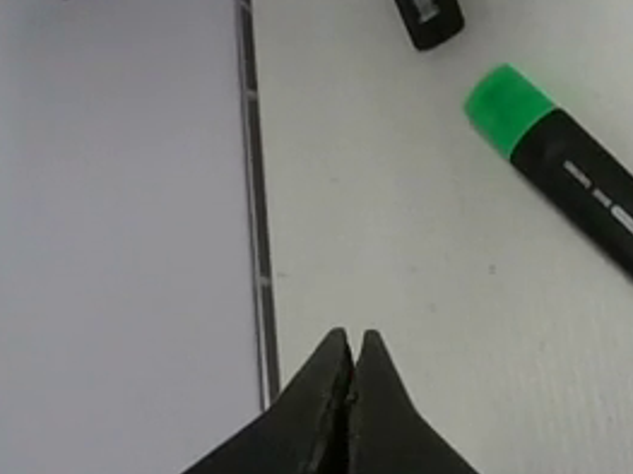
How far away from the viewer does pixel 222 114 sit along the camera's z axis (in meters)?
0.457

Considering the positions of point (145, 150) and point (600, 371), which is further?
point (145, 150)

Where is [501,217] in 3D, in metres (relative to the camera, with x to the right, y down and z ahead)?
(0.071, -0.007, 0.355)

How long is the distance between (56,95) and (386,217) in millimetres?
243

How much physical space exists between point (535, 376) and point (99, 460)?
8.41 inches

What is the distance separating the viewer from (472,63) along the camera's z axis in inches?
15.08

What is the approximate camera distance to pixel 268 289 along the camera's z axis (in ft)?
1.353

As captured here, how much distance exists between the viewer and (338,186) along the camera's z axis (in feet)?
1.328

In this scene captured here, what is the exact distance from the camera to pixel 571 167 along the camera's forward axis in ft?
1.073

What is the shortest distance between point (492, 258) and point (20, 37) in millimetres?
356

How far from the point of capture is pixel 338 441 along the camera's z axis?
10.1cm

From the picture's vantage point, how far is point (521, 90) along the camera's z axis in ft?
1.142

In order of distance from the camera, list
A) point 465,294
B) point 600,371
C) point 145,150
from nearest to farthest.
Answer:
point 600,371 → point 465,294 → point 145,150

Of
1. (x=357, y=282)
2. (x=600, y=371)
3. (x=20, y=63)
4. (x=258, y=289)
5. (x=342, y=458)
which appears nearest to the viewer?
(x=342, y=458)

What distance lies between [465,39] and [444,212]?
0.075 m

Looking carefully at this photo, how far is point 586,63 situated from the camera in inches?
13.87

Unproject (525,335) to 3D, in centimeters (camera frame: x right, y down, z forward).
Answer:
(7.6, 3.6, 33.5)

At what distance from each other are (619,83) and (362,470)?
0.286m

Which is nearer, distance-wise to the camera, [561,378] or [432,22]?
[561,378]

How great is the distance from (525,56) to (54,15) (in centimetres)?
31.2

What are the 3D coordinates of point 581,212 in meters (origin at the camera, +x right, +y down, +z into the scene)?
(0.093, -0.008, 0.323)

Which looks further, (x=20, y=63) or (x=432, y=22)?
(x=20, y=63)

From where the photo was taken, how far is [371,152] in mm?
400
